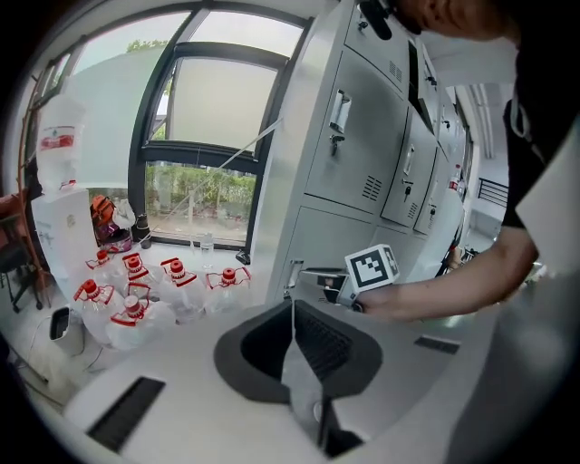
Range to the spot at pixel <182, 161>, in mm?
703 mm
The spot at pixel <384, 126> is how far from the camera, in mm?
287 mm
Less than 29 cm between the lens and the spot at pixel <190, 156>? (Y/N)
N
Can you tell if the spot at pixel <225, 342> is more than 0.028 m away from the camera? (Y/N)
Y
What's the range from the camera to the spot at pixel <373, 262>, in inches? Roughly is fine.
8 in
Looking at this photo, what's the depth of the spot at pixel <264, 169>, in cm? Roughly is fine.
87 cm
